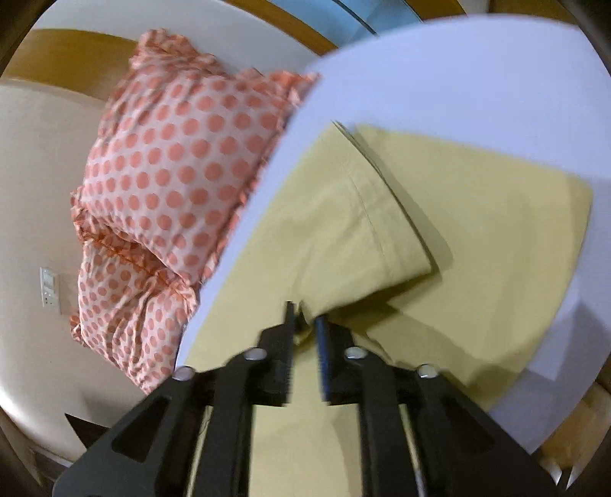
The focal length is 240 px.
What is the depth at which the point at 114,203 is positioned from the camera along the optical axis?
1.033 feet

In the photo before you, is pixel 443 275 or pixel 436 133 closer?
pixel 443 275

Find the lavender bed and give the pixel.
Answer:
[477,84]

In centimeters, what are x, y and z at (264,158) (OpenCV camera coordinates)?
(-5.9, -13.3, 32.6)

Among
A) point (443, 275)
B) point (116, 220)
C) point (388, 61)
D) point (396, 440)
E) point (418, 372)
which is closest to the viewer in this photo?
point (396, 440)

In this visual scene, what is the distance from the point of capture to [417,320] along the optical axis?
8.8 cm

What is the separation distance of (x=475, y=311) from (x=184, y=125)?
38.0 centimetres

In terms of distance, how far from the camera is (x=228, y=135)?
0.963ft

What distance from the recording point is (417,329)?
8.7 centimetres

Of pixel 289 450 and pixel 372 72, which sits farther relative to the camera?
pixel 372 72

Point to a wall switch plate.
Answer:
(50, 287)

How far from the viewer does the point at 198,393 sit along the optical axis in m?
0.06

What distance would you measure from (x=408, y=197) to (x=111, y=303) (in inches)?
25.99

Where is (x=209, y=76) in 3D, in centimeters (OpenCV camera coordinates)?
(-15.6, -28.1, 28.5)

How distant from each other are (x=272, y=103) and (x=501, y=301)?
14.05 inches

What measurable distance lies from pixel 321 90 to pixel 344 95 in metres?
0.08

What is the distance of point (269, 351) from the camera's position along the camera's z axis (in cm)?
8.0

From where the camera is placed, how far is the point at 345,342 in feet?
0.28

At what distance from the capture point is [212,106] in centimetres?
27.8
